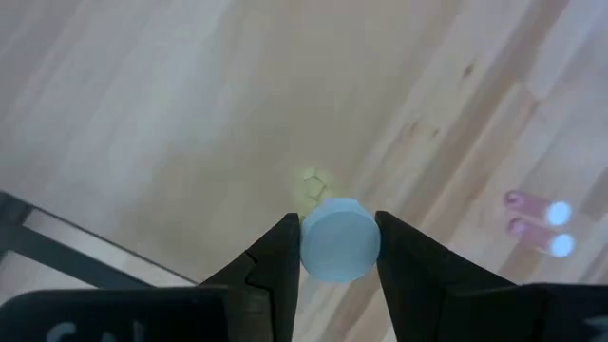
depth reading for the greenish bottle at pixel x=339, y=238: 3.8 inches
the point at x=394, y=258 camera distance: 3.3 inches
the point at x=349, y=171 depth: 7.0 inches
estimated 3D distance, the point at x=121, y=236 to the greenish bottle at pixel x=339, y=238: 5.1 inches
